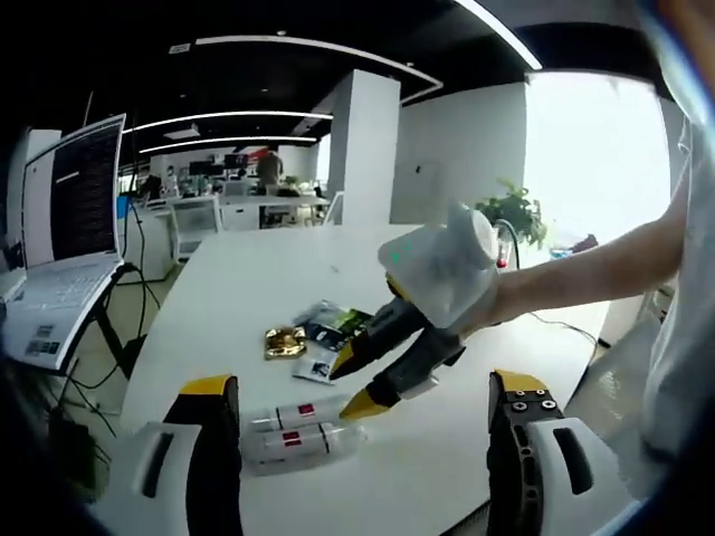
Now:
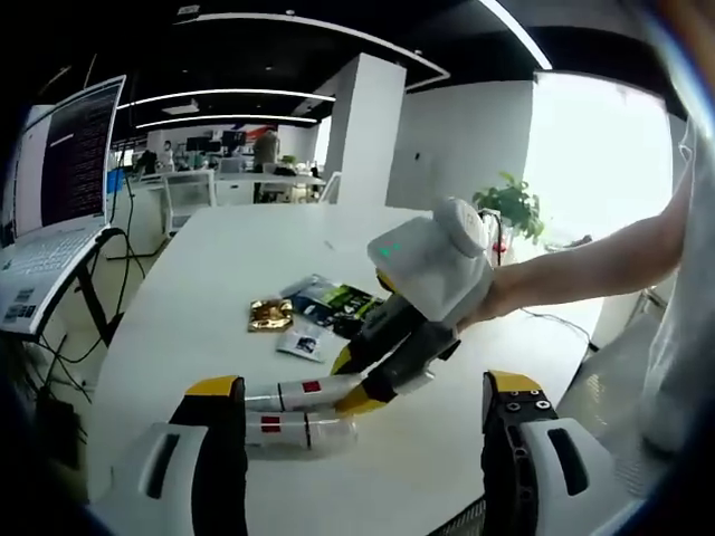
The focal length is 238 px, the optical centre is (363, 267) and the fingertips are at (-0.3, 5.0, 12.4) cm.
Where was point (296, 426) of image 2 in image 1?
[313, 437]
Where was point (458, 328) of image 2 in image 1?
[464, 334]
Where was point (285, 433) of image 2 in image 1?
[304, 445]
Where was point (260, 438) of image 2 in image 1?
[282, 452]
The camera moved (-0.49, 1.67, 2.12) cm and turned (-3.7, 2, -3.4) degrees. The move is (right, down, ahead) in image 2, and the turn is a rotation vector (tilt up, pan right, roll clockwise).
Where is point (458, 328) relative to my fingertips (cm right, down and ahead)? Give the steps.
In image 1: (464, 334)
Lens distortion: small
Without the rotation = (464, 334) rotated by (3.7, -2, 3.4) degrees = (449, 322)
Disparity in x = 449 - 458 = -9 px, too small to triangulate
Depth ≈ 16.8 cm
Right of the camera ≈ 7.3 cm
Down from the camera ≈ 4.7 cm
From the fingertips = (right, down, depth) - fingertips = (7.3, 4.7, 16.8) - (-0.3, 5.0, 12.4) = (7.6, -0.3, 4.4) cm
Would closing now pinch that exact spot? no
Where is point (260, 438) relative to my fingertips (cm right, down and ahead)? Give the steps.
In image 1: (282, 452)
Lens distortion: too large to triangulate
Depth ≈ 13.9 cm
Right of the camera ≈ -8.1 cm
Down from the camera ≈ 13.5 cm
From the fingertips = (right, down, depth) - fingertips = (-8.1, 13.5, 13.9) - (-0.3, 5.0, 12.4) = (-7.8, 8.5, 1.5) cm
Would closing now pinch that exact spot? no
